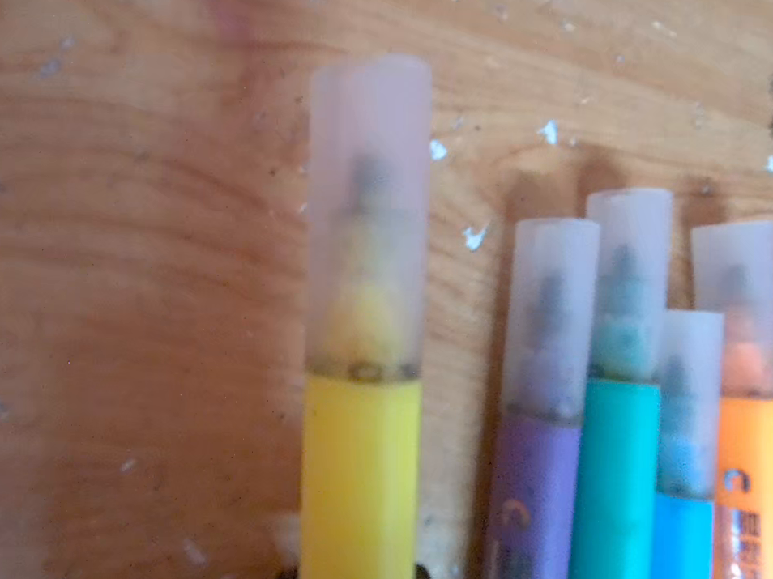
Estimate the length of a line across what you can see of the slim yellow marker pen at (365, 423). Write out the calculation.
Physical size ≈ 1.4 cm
Edges: (304, 422), (419, 425)
Size in pixels = √((419 - 304)² + (425 - 422)²) = 115 px
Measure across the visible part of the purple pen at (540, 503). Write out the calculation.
Physical size ≈ 1.5 cm
Edges: (490, 499), (573, 507)
Size in pixels = √((573 - 490)² + (507 - 499)²) = 83 px
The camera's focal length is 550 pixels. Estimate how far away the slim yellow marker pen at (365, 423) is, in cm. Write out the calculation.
Distance = focal length × physical size / size in pixels = 550 × 1.4 / 115 = 6.7 cm
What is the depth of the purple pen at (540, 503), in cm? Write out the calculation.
Distance = focal length × physical size / size in pixels = 550 × 1.5 / 83 = 9.9 cm
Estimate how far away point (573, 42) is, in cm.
11.7
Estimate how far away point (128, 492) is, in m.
0.090
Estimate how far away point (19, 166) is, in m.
0.085
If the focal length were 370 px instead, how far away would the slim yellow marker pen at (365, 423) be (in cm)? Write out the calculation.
Distance = focal length × physical size / size in pixels = 370 × 1.4 / 115 = 4.5 cm
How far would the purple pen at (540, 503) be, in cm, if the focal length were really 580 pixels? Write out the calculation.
Distance = focal length × physical size / size in pixels = 580 × 1.5 / 83 = 10.5 cm
